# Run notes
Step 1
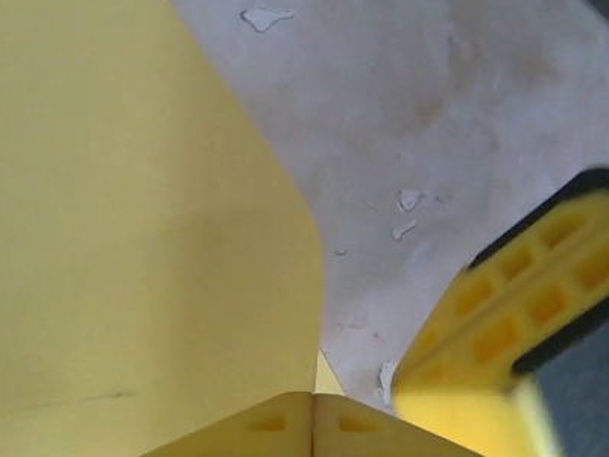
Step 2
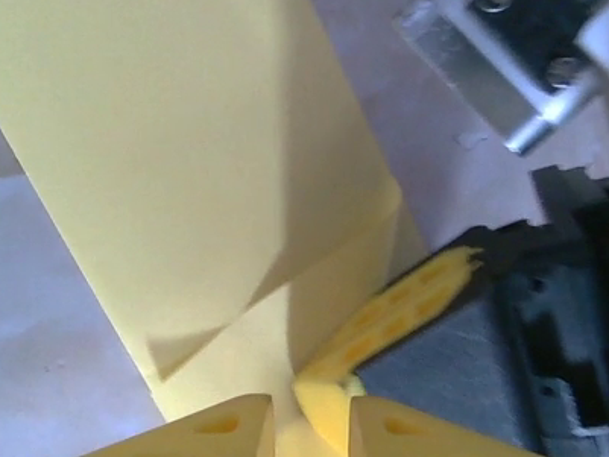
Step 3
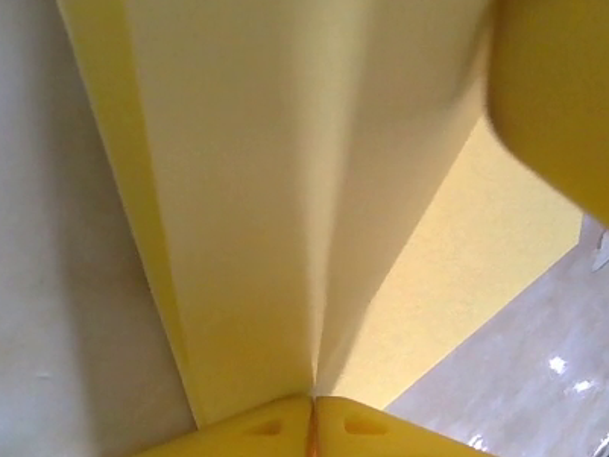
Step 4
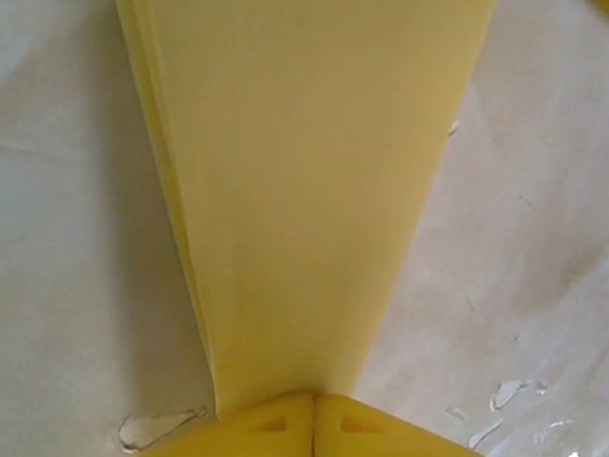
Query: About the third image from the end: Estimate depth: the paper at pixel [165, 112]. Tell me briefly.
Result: Close to 159 mm.
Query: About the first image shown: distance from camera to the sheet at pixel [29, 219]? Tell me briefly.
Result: The sheet at pixel [29, 219] sits about 132 mm away.
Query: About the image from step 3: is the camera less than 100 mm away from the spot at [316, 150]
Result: yes
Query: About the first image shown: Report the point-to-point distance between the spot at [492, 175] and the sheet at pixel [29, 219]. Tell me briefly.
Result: I'd say 155 mm.
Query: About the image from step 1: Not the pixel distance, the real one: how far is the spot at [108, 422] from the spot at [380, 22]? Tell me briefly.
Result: About 140 mm apart.
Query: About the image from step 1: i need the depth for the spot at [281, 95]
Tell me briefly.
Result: The depth is 168 mm.
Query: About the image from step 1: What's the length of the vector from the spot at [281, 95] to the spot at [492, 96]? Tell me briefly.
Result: About 90 mm, straight-line.
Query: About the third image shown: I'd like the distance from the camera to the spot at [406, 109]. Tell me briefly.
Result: Roughly 78 mm from the viewpoint.
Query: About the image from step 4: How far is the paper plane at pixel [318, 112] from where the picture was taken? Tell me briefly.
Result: 75 mm, roughly.
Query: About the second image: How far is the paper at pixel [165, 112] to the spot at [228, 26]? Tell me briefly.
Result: About 32 mm apart.
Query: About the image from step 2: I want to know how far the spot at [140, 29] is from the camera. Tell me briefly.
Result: The spot at [140, 29] sits about 156 mm away.
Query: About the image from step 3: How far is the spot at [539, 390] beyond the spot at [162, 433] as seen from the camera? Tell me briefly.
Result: Roughly 80 mm.
